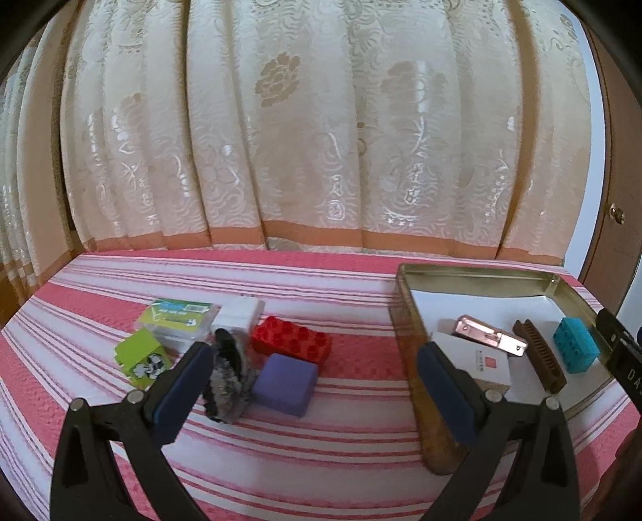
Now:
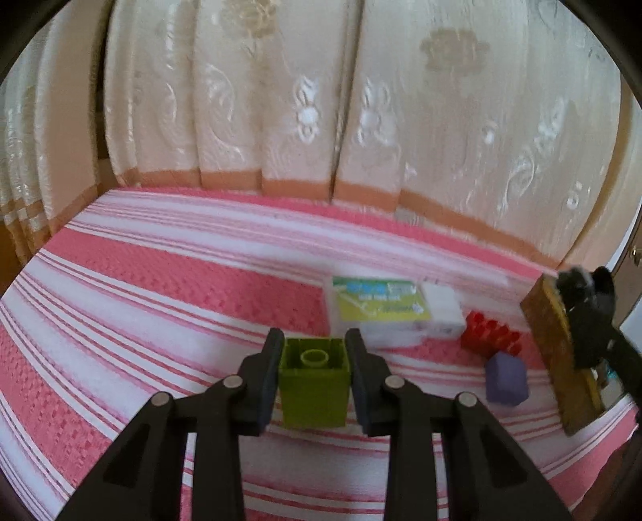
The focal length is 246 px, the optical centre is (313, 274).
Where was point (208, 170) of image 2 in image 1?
[132, 235]
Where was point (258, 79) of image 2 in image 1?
[144, 164]
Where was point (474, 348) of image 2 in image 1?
[265, 352]
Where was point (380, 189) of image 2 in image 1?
[241, 227]
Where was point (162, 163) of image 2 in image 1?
[106, 233]
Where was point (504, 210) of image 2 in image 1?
[381, 211]
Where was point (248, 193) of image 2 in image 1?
[159, 249]
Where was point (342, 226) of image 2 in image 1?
[209, 263]
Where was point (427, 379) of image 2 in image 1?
hidden
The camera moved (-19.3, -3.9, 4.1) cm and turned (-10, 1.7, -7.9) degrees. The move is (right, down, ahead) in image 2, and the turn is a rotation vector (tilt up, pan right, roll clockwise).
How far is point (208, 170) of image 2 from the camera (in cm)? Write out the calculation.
Match in image 1: (132, 235)
Lens distortion: too large to triangulate
Depth ≈ 30.3 cm
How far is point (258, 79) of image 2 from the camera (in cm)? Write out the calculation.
Match in image 1: (144, 164)
Lens distortion: too large to triangulate
Depth ≈ 21.7 cm
